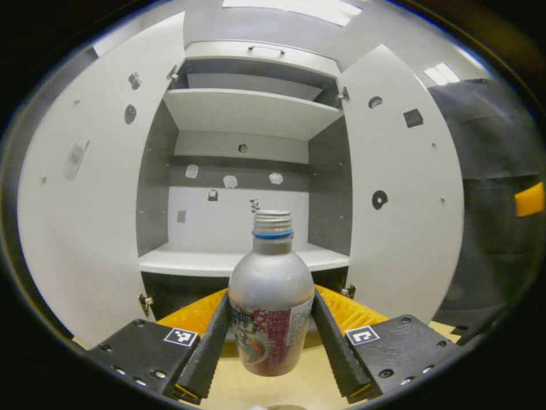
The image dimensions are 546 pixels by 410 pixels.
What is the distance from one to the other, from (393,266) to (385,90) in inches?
15.43

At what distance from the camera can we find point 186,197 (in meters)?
0.52

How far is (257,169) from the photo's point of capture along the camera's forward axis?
58.9 centimetres

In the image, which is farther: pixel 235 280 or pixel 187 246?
pixel 187 246

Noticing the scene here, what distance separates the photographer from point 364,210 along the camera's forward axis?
345 millimetres

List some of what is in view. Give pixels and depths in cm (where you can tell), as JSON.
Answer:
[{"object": "pale table", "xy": [274, 387]}, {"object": "bottle", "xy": [271, 307], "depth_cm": 8.8}, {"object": "open cabinet", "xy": [206, 259], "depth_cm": 34.9}]

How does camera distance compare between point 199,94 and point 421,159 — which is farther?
point 199,94

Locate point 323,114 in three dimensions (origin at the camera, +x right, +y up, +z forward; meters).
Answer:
(0.141, 0.289, 0.438)

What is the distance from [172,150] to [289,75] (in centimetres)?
45.4

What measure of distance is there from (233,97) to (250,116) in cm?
10.8

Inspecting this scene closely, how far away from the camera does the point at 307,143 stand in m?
0.65

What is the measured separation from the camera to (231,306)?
10.4 cm

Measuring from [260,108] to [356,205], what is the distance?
14.59 inches

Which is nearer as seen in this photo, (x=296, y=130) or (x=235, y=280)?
(x=235, y=280)

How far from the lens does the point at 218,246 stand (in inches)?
21.35

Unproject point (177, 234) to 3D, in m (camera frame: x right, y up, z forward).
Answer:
(-0.299, -0.105, 0.508)

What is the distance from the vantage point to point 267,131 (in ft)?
1.88

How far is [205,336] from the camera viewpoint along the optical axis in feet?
0.22
